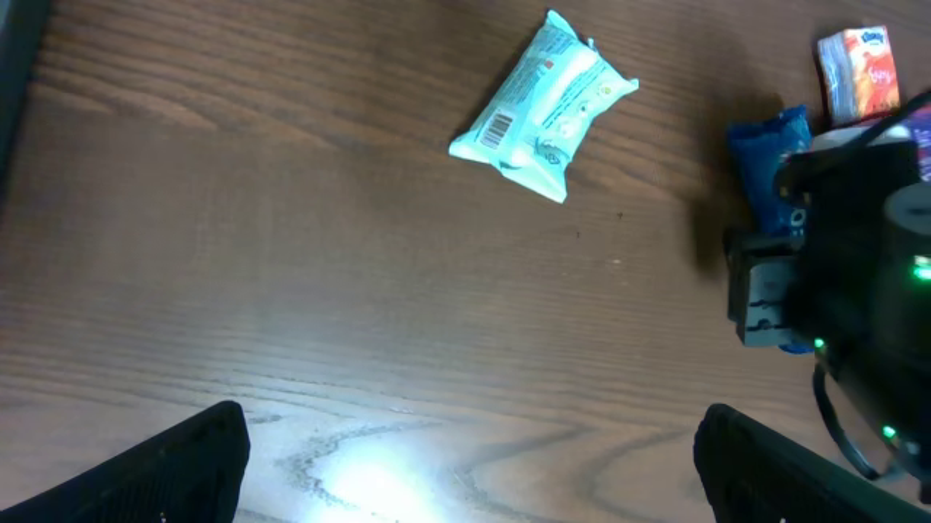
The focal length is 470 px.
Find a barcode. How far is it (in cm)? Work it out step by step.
Position in the image: (496, 131)
Edges: (488, 145), (505, 113)
Size in the image = √((505 − 488)² + (145 − 113)²) = 36 px
Actual size ≈ 2.4 cm
Distance from the camera = focal length × actual size ÷ size in the image = 470 × 2.4 ÷ 36 = 31.3 cm
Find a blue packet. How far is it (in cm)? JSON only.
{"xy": [774, 138], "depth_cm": 35.3}
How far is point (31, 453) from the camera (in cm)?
28.0
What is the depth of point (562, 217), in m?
0.35
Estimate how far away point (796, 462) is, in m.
0.07
